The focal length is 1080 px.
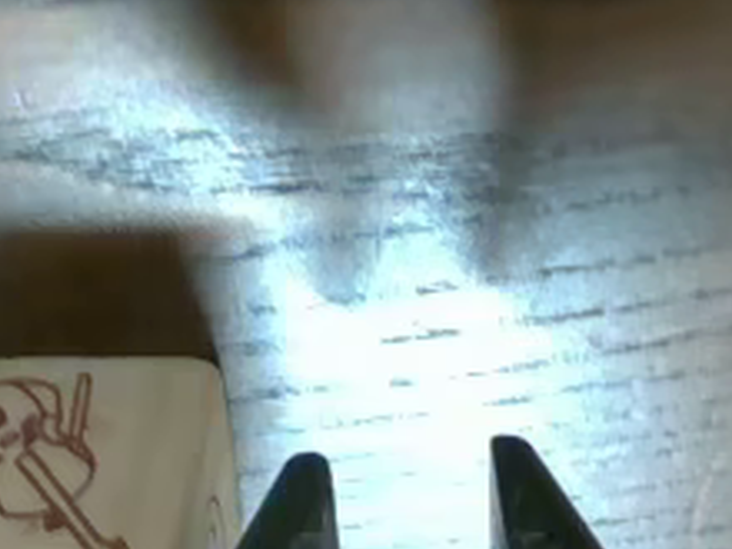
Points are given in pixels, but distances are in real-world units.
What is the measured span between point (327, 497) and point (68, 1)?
0.047m

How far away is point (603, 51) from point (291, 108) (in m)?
0.028

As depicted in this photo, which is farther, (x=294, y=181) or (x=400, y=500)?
(x=400, y=500)

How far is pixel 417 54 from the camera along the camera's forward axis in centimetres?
9.3

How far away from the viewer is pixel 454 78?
9.5cm

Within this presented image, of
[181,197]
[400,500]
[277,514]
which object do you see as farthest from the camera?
[400,500]

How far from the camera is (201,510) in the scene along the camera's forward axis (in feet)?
0.346

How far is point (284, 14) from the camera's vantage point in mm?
91

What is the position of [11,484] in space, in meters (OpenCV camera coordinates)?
(-0.032, 0.019, 0.102)

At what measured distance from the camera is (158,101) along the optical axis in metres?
0.097

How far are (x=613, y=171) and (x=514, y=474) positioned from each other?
0.031 meters

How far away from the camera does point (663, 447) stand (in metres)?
0.121

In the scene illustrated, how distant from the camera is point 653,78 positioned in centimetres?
9.4

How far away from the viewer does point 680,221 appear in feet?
0.338

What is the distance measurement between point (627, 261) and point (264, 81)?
0.040 metres

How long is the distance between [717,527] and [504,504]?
0.057 meters

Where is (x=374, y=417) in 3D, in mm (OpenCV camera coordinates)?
(1, 15, 119)

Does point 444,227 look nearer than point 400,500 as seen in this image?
Yes

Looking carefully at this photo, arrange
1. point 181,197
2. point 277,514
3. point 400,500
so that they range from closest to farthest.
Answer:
point 277,514 → point 181,197 → point 400,500

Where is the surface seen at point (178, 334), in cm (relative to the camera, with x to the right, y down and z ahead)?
(-1.9, 0.6, 11.3)

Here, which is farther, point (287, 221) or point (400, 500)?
point (400, 500)

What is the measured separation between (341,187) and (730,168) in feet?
0.119

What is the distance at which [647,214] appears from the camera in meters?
0.103
